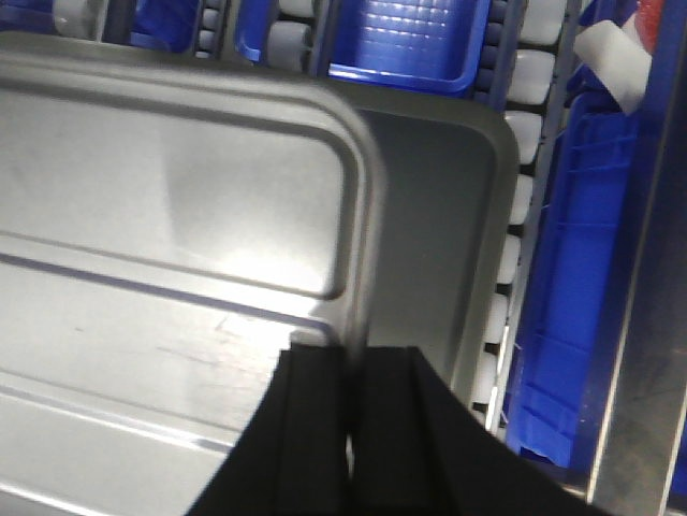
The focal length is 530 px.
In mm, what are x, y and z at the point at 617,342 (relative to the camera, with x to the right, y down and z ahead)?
(136, 51, 265)

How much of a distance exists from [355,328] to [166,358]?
58 millimetres

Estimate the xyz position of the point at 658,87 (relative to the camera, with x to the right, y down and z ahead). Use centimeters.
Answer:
(15.9, -7.7, 27.0)

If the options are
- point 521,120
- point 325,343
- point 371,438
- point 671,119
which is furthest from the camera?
point 521,120

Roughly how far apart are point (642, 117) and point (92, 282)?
0.272 metres

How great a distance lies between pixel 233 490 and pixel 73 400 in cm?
10.8

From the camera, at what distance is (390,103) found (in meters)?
0.317

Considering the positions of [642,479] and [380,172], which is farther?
[642,479]

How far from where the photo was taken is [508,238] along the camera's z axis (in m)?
0.371

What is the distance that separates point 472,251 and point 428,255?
0.028 meters

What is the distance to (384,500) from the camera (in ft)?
0.238

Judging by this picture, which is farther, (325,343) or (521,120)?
(521,120)

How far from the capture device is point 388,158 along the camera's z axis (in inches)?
13.11

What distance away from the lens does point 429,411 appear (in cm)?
8.7

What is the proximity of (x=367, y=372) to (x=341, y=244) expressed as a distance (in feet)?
0.124

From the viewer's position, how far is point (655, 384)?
25.6cm

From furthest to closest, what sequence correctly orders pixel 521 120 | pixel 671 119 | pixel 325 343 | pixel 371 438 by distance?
pixel 521 120 > pixel 671 119 > pixel 325 343 > pixel 371 438

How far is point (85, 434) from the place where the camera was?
0.157 m

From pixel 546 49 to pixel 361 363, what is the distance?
303 mm

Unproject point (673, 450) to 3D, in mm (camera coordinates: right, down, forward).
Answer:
(158, 100, 255)

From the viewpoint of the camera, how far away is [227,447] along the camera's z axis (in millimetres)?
150

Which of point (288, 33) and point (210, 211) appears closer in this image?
point (210, 211)

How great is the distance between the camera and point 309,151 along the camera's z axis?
0.132 m
